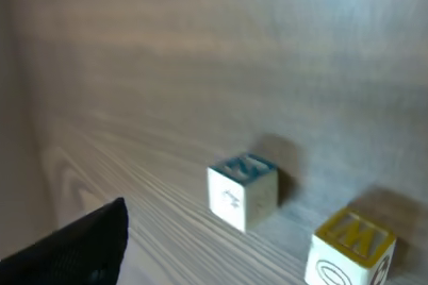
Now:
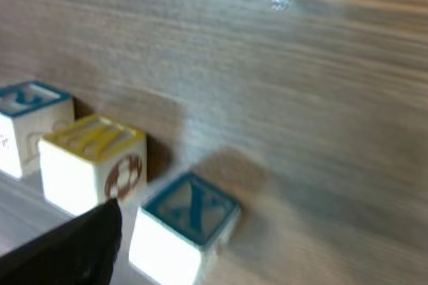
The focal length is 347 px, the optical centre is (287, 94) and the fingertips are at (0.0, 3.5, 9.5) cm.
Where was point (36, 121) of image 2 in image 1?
[256, 188]
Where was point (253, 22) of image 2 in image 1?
out of view
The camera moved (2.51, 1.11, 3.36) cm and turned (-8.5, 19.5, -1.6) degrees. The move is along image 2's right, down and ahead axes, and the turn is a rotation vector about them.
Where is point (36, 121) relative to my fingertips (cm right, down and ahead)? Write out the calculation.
In image 1: (256, 188)
Lens distortion: small
Corrected for the turn = (256, 188) rotated by (8.5, -19.5, 1.6) degrees = (129, 138)
Shift in x = 129 - 36 = 93 px
Pixels from centre = 129 - 287 = -158 px
Depth = (focal length · move right - pixels from centre · move ahead) / shift = (347 · 2.51 - (-158) · 3.36) / 93 = (870.97 - (-530.88)) / 93 = 1401.85 / 93 = 15.1 cm
Right of the camera ≈ -11.1 cm
Down from the camera ≈ 1.2 cm
Offset = (right, down, depth) - fingertips = (-11.1, 1.2, 15.1) - (0.0, 3.5, 9.5) = (-11.1, -2.3, 5.6) cm
Between the fingers? no
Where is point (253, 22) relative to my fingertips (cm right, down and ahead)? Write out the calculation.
In image 1: out of view, so can't triangulate
Depth ≈ 11.6 cm
Right of the camera = (x - centre x) · depth / focal length = (253 - 287) · 11.6 / 347 = -1.1 cm
Down from the camera = (y - centre y) · depth / focal length = (22 - 94) · 11.6 / 347 = -2.4 cm
Offset = (right, down, depth) - fingertips = (-1.1, -2.4, 11.6) - (0.0, 3.5, 9.5) = (-1.1, -5.9, 2.1) cm
Between the fingers? no
